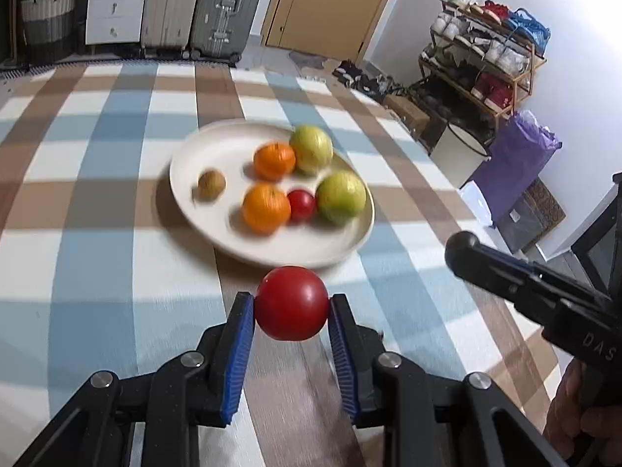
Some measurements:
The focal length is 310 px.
Question: Starting from the red tomato near (x=292, y=300), which way in the image do you go to reach the shoe rack near (x=522, y=83): up or down?
[a] down [b] up
Answer: [b]

Question: Which way, left or right, should the red tomato near (x=292, y=300) be dragged across the image to reach the shoe rack near (x=522, y=83)?
[a] right [b] left
Answer: [a]

Question: What vertical direction in the picture is the red tomato near (x=292, y=300) from the plate near (x=226, y=146), up or down?
[a] down [b] up
Answer: [a]

Question: Compared to the shoe rack near (x=522, y=83), does the plate near (x=226, y=146) lie to the left or the right in this wrist-camera image?
[a] right [b] left
Answer: [b]

Question: Does the width of the red tomato near (x=292, y=300) exceed 2 inches?
[a] No [b] Yes
Answer: [a]

Question: Would carrying the red tomato near (x=292, y=300) to the shoe rack near (x=522, y=83) move it farther from the camera or closer to the camera?
[a] closer [b] farther
Answer: [b]

Question: The plate near (x=226, y=146) is fixed. To meet it, should the red tomato near (x=292, y=300) go farther from the camera or closer to the camera? Pick one of those two.
[a] farther [b] closer
Answer: [a]

